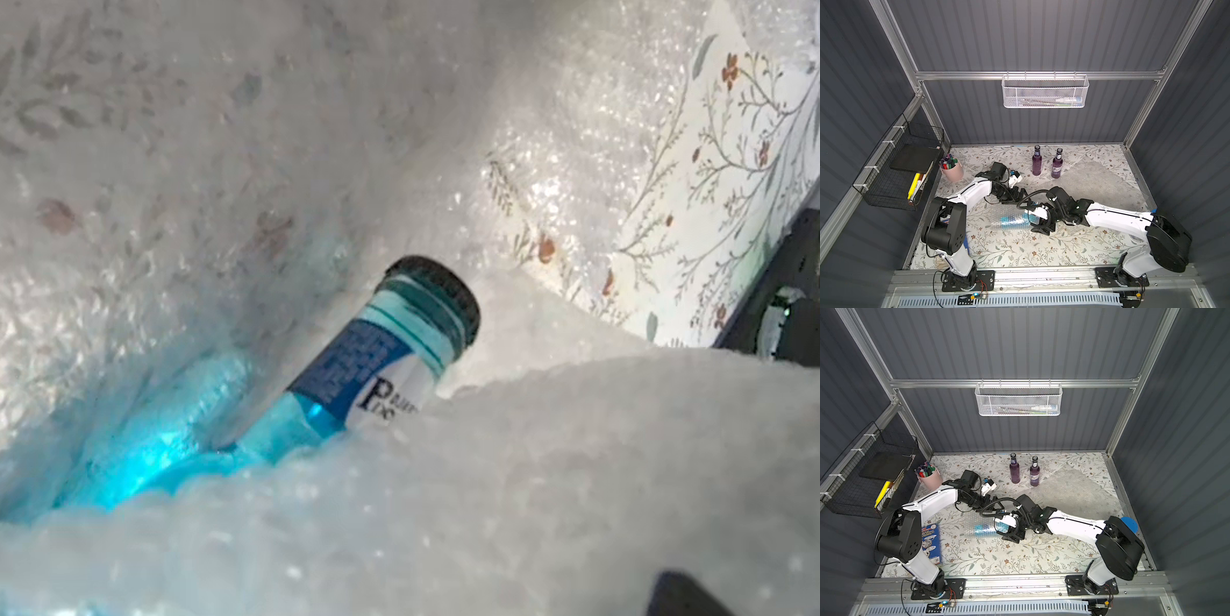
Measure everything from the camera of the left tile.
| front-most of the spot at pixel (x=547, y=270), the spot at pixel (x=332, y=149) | The spot at pixel (x=332, y=149) |
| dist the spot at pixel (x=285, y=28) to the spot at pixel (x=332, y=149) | 4cm |
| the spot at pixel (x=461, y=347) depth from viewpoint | 21cm |
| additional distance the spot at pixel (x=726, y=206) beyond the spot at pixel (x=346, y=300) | 22cm |
